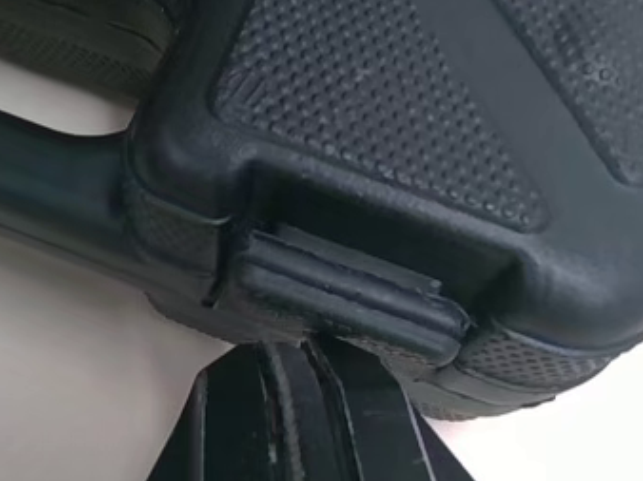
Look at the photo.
Input: Give the depth of the small latch at [356, 289] relative to the camera. Give it in cm. A rough figure will do. Number only.
Output: 9
Input: Estimate the real-world distance between the surface at [470, 442] and the surface at [162, 215]. Give it in cm. A rough figure will do. Number only.
Output: 7
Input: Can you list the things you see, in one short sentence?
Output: I see a black textured case with a latch and a handle-like bar, a dark gripper, part of another dark object and a pale surface.
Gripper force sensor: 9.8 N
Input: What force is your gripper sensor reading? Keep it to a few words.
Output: It reads 9.8 N.
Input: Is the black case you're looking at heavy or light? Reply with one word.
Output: Unknown
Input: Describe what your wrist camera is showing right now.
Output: A black plastic case with dimpled, textured panels fills most of the view, resting on a pale surface. A dark gripper at the bottom edge is up against a latch-like piece on the side of the case. Part of another dark object is visible in the top left corner.
Input: I need to know if the surface at [476, 202] is closer than 5 cm to the camera. Yes or no?
Output: No.
Input: farther from camera: the surface at [136, 426] or the surface at [162, 215]?
Output: surface at [136, 426]
